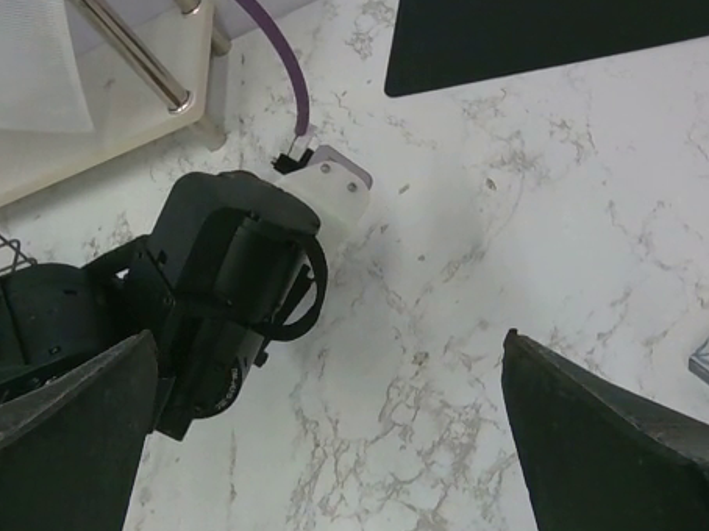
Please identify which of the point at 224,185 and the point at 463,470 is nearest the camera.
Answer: The point at 224,185
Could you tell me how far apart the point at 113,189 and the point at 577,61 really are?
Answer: ~507 millimetres
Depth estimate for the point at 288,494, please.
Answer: ~428 millimetres
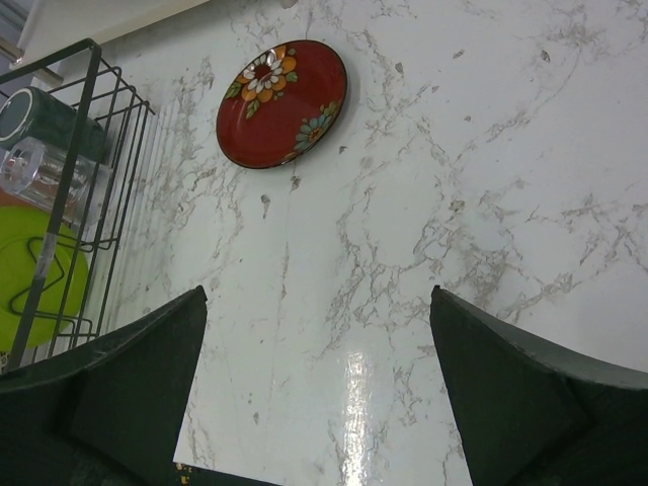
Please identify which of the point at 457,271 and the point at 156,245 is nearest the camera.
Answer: The point at 457,271
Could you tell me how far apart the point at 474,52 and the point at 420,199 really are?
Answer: ~153 millimetres
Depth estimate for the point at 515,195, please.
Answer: ~309 millimetres
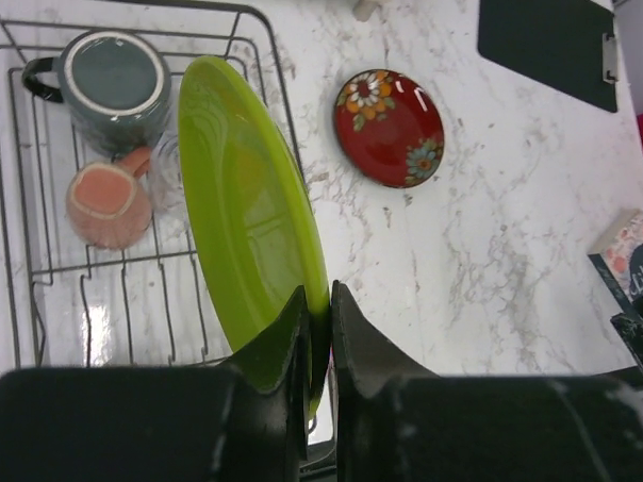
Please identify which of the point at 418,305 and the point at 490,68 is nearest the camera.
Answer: The point at 418,305
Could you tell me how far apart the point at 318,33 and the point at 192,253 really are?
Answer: ~324 millimetres
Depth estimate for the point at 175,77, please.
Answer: ~458 millimetres
